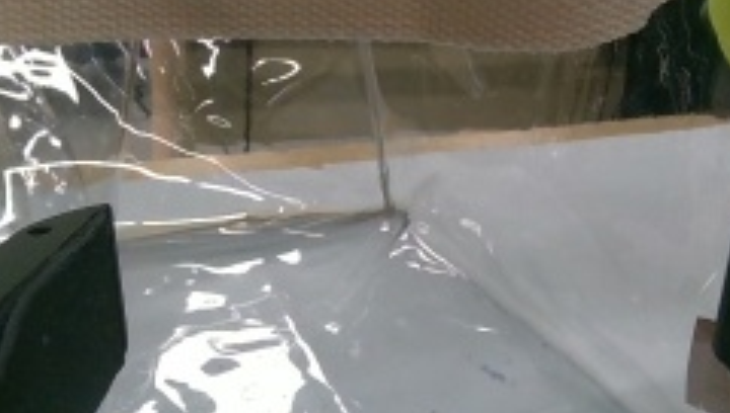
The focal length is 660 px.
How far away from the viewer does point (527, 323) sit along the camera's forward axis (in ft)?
0.995

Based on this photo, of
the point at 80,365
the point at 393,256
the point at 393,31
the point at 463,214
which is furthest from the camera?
the point at 463,214

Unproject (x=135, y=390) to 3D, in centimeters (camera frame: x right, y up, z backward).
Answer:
(-8.7, -7.0, -24.5)

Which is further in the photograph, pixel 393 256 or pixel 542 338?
pixel 393 256

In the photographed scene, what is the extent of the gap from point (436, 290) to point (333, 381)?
0.296 feet

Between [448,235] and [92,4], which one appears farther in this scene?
[448,235]

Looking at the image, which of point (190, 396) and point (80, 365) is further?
point (190, 396)

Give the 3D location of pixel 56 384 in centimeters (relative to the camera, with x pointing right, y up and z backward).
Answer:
(-3.9, -2.2, -8.1)

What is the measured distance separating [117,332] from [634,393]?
22.2cm

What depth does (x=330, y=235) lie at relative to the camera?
377mm

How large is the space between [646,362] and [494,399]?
3.06 inches

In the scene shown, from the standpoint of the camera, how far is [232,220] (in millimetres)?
390

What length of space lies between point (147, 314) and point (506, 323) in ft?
0.534

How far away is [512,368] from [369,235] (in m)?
0.134

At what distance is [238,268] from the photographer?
1.107ft

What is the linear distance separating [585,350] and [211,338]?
0.161 metres

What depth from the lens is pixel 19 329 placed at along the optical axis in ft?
0.239

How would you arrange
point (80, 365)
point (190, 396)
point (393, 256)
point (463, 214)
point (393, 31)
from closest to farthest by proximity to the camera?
point (80, 365)
point (393, 31)
point (190, 396)
point (393, 256)
point (463, 214)

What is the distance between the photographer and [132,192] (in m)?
0.424

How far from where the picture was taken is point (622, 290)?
0.341m

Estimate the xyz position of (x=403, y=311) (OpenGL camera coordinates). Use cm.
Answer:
(1.8, -4.9, -30.7)

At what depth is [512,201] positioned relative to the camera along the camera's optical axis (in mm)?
432

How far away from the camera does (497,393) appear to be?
255mm
